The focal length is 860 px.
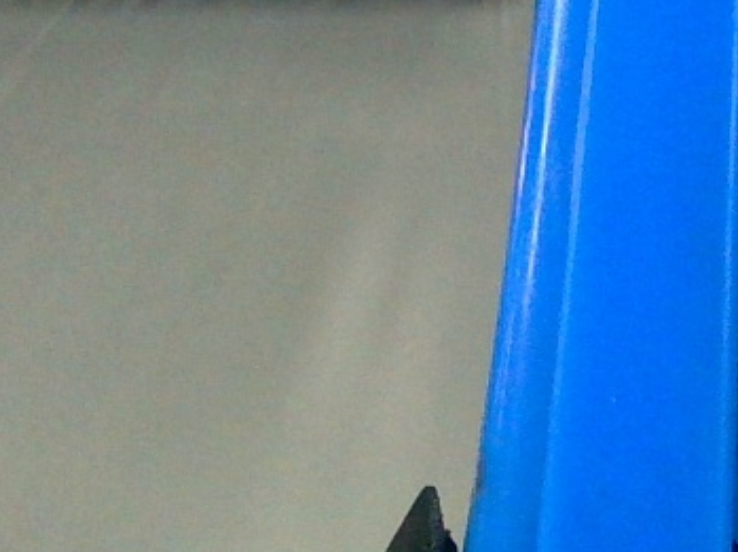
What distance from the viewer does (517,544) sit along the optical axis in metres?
0.073

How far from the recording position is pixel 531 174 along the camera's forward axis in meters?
0.085

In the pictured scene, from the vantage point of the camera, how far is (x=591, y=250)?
0.073 m

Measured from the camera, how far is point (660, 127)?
76mm

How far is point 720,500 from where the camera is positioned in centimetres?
6.3

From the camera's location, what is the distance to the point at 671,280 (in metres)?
0.070

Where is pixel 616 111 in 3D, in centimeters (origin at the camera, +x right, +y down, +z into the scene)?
(2.3, -1.5, 7.7)

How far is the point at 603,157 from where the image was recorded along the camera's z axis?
0.075m

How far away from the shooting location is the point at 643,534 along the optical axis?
0.207 ft

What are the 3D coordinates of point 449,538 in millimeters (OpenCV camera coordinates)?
(9, 28, 90)

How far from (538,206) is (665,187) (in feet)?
0.046

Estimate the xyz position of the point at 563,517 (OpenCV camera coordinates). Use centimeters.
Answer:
(1.5, 1.9, 6.5)

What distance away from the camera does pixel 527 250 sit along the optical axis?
3.30 inches
